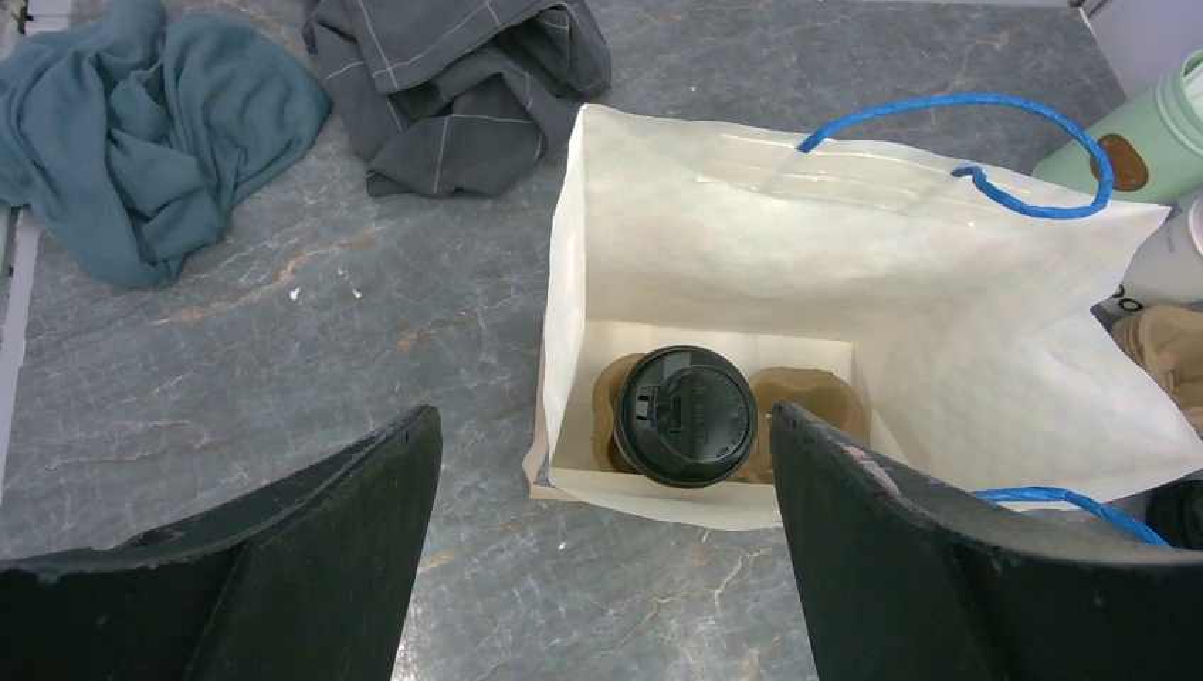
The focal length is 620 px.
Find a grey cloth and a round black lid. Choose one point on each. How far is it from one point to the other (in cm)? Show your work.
Grey cloth: pixel (461, 77), depth ≈ 48.9 cm
Round black lid: pixel (687, 405), depth ≈ 37.0 cm
Offset in the image plane ≈ 30.0 cm
Depth offset = 48.9 − 37.0 = 11.9 cm
Distance = √(offset in the image plane² + depth offset²) = √(30.0² + 11.9²) = 32.3 cm
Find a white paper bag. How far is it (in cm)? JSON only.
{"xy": [833, 258], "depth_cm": 36.8}
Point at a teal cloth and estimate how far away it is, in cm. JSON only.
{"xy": [161, 112], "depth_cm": 44.3}
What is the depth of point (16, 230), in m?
0.466
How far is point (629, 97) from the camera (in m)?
0.601
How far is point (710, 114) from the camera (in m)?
0.611
